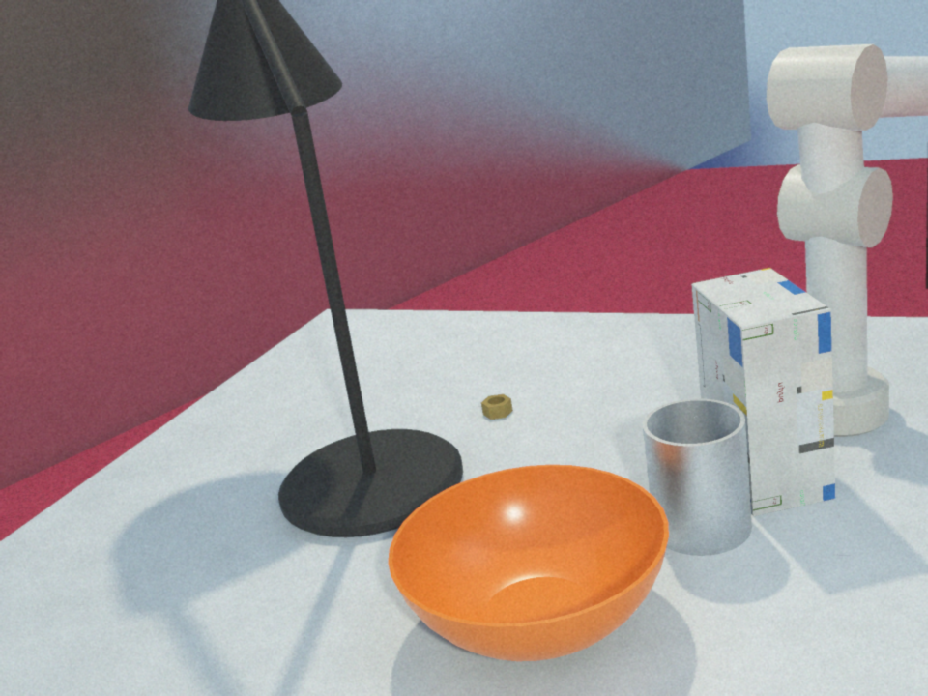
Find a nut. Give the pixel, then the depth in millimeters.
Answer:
(497, 406), 963 millimeters

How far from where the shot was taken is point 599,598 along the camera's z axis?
0.68 meters

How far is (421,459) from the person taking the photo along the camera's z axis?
2.885 feet

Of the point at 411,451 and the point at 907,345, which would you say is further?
the point at 907,345

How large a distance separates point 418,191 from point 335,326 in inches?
127.65

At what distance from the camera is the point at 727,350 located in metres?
0.73

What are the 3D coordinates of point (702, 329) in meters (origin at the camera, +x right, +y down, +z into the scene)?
(0.184, -0.015, 0.782)

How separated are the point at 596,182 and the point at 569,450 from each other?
13.049 feet

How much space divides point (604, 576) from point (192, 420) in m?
0.55

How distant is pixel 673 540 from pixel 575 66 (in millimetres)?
4034

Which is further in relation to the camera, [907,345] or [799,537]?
[907,345]

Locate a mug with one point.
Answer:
(700, 474)

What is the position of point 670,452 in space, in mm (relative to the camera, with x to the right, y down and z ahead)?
(142, 72, 694)

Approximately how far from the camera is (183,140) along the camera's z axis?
3.25 meters

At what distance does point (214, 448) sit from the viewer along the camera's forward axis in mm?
1011

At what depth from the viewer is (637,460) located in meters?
0.85

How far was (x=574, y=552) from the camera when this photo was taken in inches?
28.52

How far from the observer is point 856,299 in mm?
805

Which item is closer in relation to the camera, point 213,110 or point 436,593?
point 436,593
